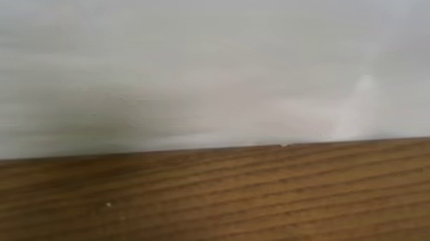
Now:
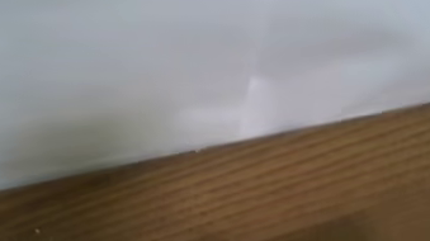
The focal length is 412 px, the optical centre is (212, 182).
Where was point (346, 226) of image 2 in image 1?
out of view
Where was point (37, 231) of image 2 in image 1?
[108, 205]
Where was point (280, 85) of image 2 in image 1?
[391, 86]
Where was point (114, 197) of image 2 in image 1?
[193, 181]
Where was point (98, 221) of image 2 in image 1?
[173, 204]
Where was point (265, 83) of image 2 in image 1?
[377, 81]
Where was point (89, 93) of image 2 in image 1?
[193, 62]
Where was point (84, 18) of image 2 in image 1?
out of view
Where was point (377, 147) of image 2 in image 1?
out of view
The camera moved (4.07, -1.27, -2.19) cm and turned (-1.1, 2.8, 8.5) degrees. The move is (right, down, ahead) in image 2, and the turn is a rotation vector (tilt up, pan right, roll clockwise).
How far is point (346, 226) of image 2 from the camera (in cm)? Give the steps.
In image 1: out of view, so can't triangulate
Depth by eye ≈ 27.3 cm
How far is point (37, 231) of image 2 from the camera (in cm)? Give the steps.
In image 1: (108, 205)
Lens distortion: small
With the camera's turn undone = (108, 205) rotated by (1.1, -2.8, -8.5) degrees = (91, 214)
Disparity in x = 91 - 37 = 54 px
Pixels from centre = 91 - 212 = -121 px
Depth = (focal length * move right - pixels from centre * move ahead) / disparity = (412 * 4.07 - (-121) * (-2.19)) / 54 = (1676.84 - 264.99) / 54 = 1411.85 / 54 = 26.1 cm
